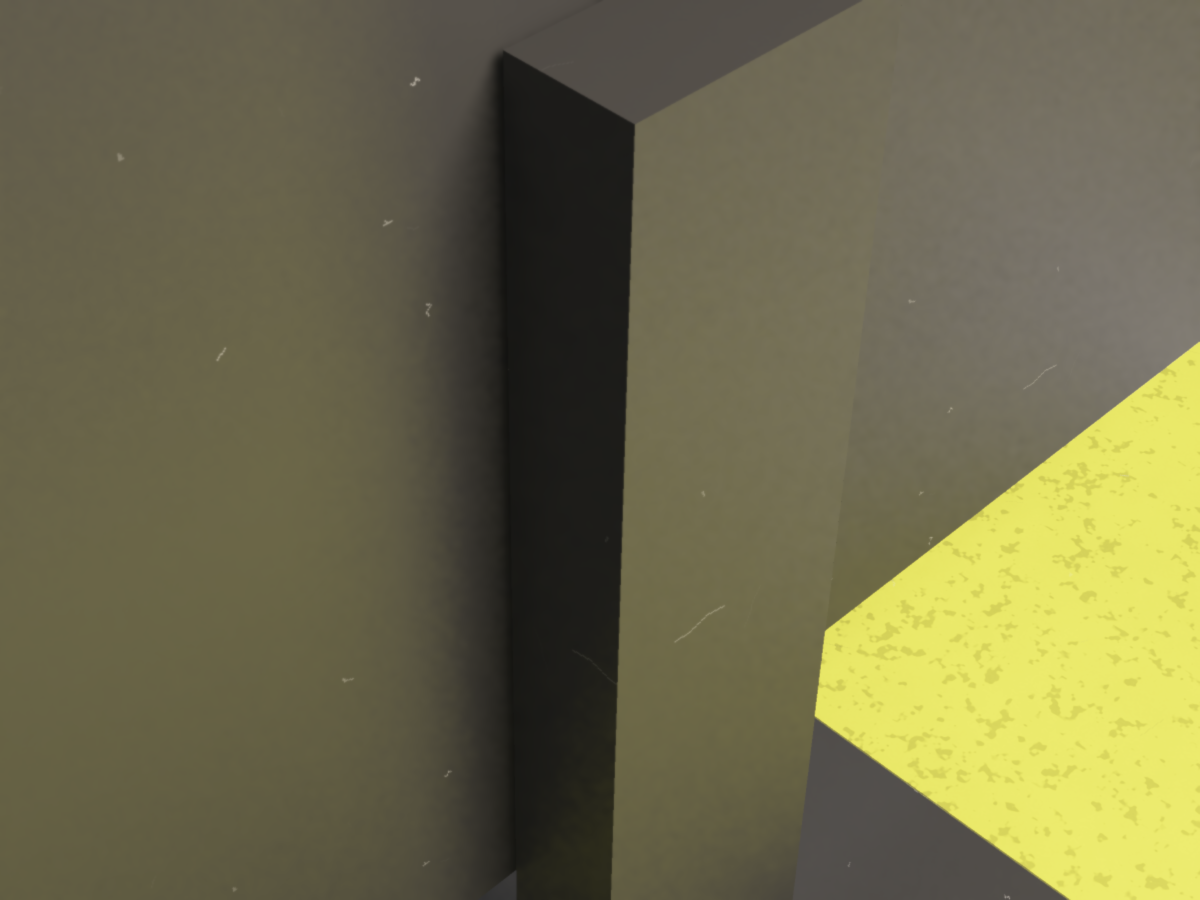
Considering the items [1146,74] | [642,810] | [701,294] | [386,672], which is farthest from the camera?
[1146,74]

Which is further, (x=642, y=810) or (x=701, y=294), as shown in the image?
(x=642, y=810)

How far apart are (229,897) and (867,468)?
0.528 feet

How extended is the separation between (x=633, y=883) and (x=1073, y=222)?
167 millimetres

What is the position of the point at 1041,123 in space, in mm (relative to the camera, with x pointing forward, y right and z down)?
(423, 85, -63)

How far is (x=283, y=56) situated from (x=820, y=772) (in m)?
0.33

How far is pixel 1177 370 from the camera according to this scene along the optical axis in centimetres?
68.8

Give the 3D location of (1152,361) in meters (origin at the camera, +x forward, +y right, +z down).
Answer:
(0.525, 0.133, -0.021)

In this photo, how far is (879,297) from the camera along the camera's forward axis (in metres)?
0.41

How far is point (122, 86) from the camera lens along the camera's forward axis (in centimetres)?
25.2

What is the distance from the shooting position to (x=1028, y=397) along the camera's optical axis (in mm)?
483

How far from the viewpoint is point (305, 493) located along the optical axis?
0.31 m

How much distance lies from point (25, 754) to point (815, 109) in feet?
0.47

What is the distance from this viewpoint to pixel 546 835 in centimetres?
39.8

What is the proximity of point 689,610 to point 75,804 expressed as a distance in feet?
0.34

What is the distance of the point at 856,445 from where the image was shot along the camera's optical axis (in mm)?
433

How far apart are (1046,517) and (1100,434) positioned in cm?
4.3

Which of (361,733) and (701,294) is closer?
(701,294)

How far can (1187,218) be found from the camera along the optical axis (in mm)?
498

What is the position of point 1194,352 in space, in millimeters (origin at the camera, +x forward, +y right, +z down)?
(695, 189, -31)

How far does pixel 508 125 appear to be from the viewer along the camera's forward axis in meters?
0.30

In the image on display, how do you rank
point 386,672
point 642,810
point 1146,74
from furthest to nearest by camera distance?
point 1146,74, point 642,810, point 386,672

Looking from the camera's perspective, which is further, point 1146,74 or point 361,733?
point 1146,74
